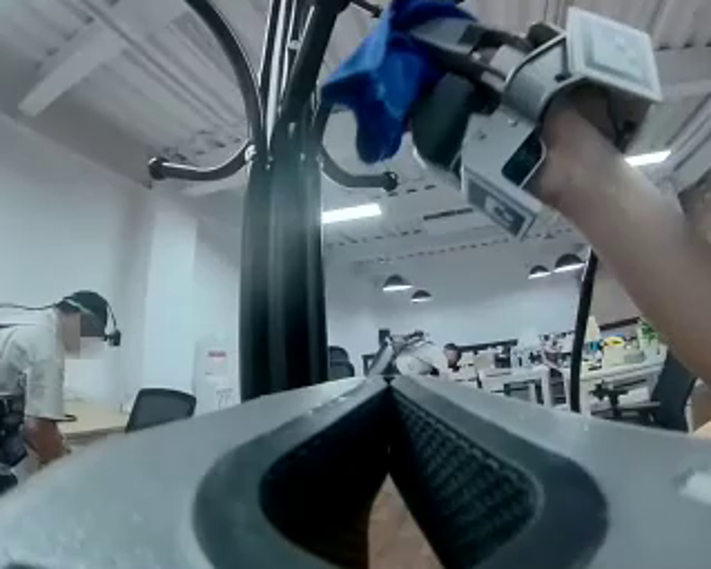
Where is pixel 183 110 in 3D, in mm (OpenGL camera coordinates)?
(-1460, 1370, -2410)

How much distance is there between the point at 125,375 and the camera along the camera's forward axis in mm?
2714

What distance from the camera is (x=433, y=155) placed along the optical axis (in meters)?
0.234

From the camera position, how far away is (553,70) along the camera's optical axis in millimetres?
153

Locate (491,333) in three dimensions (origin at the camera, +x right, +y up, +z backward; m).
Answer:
(1.908, -0.745, -4.611)

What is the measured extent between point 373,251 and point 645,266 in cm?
485.6

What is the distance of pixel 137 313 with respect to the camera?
275.7cm

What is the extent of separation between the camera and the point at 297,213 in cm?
22.1

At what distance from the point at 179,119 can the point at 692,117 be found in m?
5.259

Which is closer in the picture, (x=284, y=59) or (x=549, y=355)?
(x=284, y=59)

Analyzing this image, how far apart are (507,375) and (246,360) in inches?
125.89

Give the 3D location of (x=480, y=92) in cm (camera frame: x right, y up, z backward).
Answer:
(8.8, 13.5, -20.3)

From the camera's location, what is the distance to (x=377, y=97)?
20.6cm

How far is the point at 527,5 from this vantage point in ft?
4.852

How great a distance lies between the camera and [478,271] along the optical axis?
4.758 m

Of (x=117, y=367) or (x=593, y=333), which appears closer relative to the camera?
(x=593, y=333)

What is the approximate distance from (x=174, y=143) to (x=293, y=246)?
3418 millimetres

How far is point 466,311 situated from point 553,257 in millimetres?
1496

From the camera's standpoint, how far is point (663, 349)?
190.5cm

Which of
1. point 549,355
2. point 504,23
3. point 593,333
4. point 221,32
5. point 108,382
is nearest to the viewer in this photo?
point 221,32

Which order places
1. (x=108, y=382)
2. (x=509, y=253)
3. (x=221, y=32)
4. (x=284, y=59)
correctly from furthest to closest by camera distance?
1. (x=509, y=253)
2. (x=108, y=382)
3. (x=284, y=59)
4. (x=221, y=32)

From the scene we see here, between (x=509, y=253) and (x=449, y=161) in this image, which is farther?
(x=509, y=253)

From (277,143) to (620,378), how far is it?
2.662m
